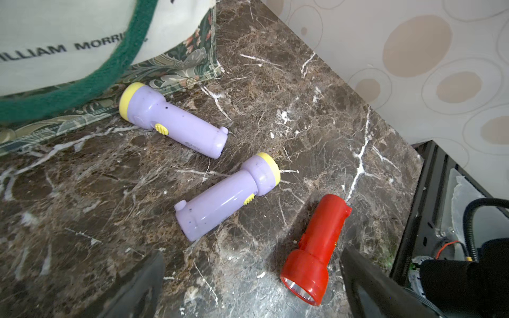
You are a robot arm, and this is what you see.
fingertips → the lilac torch at column 228, row 198:
9.8cm
